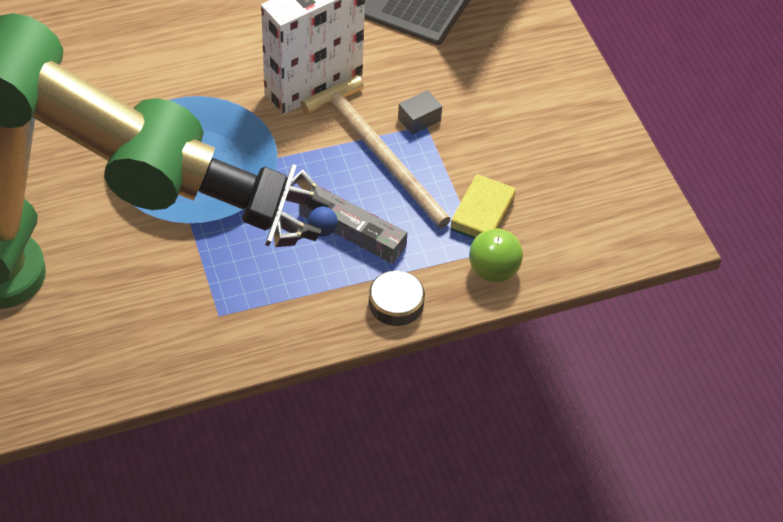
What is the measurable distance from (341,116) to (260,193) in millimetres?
581

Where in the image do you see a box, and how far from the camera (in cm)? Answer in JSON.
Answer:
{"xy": [363, 227], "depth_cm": 247.4}

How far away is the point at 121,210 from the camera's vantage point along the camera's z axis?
252.7cm

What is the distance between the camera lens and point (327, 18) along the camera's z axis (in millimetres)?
2551

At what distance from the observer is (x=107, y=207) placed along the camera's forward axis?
252.9 centimetres

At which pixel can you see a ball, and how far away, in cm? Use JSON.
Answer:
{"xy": [324, 220], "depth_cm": 211.1}

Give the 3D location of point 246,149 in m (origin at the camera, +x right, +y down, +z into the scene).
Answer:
(-0.238, -0.183, 2.602)

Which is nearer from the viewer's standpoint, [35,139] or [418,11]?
[35,139]

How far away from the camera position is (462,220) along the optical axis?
2.504 m

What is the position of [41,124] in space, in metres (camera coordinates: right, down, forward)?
(-0.581, -0.227, 2.629)

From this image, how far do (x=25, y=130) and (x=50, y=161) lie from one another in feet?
1.568

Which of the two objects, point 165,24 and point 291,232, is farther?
point 165,24

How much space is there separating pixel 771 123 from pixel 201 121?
1.644 meters

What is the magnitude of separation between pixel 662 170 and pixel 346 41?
56.5cm

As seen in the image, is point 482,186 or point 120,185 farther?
point 482,186

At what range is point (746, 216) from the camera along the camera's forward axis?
356.6cm

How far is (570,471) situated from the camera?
3156mm

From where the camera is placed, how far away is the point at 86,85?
6.717 ft

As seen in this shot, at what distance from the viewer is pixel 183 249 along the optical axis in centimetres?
248.4
